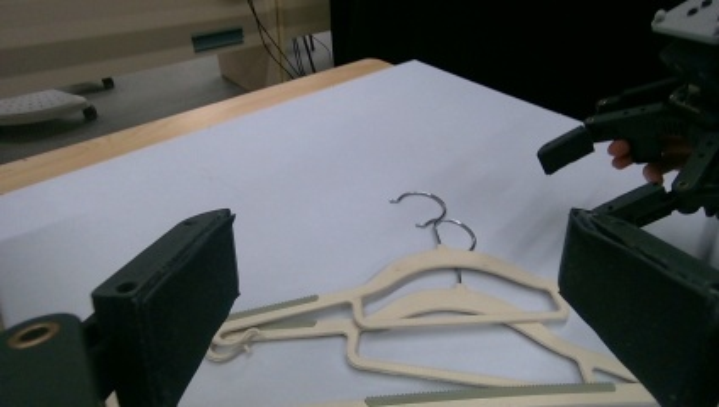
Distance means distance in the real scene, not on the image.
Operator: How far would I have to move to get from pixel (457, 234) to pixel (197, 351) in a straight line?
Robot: 10.9 in
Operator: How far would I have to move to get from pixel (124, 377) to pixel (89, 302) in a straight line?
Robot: 9.6 in
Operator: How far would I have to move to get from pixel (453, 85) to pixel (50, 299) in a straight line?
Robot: 21.8 in
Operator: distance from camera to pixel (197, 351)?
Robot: 3.0 in
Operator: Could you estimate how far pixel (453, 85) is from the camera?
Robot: 23.0 in
